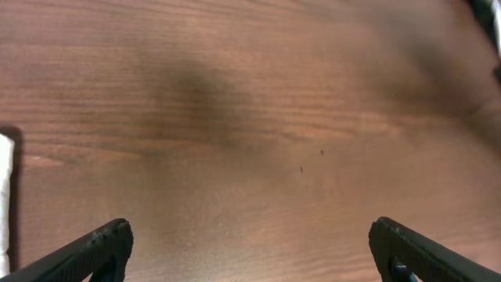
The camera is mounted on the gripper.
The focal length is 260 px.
The white fabric near (5, 142) closer than 100 millimeters to the fingertips? Answer yes or no. -> No.
